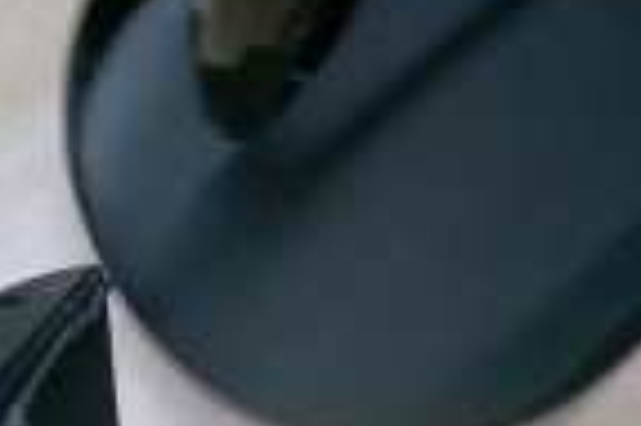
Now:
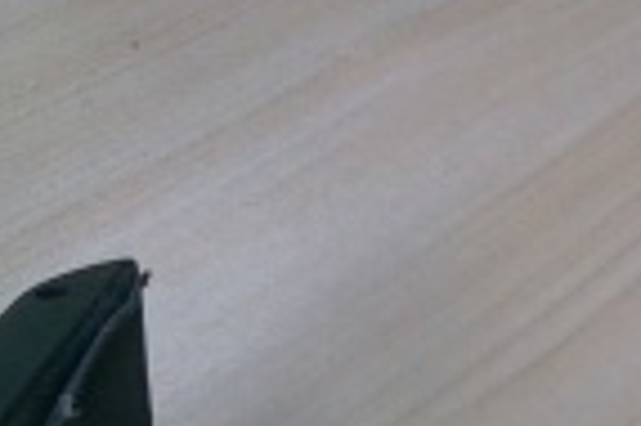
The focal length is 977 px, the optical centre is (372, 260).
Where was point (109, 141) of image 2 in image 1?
out of view
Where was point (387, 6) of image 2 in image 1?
out of view
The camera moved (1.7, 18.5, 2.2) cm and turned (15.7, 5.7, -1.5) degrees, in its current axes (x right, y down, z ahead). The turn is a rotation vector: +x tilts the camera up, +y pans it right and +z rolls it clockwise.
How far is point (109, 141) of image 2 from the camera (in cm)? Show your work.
In image 1: out of view, so can't triangulate
Estimated depth ≈ 16.1 cm
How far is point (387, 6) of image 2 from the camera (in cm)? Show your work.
In image 1: out of view, so can't triangulate
Estimated depth ≈ 19.2 cm
